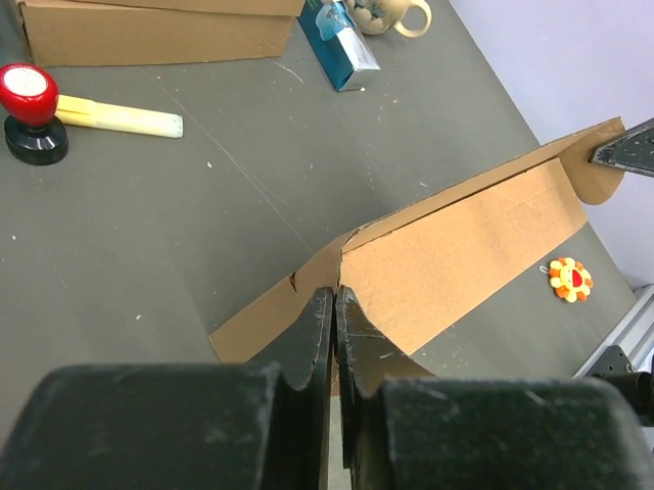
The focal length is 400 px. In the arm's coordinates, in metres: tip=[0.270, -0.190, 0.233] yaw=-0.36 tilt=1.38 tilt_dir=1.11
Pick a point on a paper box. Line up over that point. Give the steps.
Paper box: at (66, 33)
Where the gripper would land: (216, 379)
Gap right in the picture ≈ -0.172 m
Gap up in the picture ≈ 0.262 m
Picture right, in the arm's axes = (cos(yaw), sin(yaw)) = (cos(-0.36), sin(-0.36)) = (0.936, -0.352)
Picture up, in the arm's axes = (-sin(yaw), cos(yaw)) = (0.352, 0.936)
Move = gap right * picture right + gap up * picture up = -0.172 * (0.936, -0.352) + 0.262 * (0.352, 0.936) = (-0.069, 0.306) m
Goal = tip + move = (0.270, -0.190) + (-0.069, 0.306) = (0.201, 0.116) m
Distance to move = sqrt((-0.069)^2 + 0.306^2) = 0.314 m
Already lined up (within 0.02 m)? 0.314 >= 0.02, so no
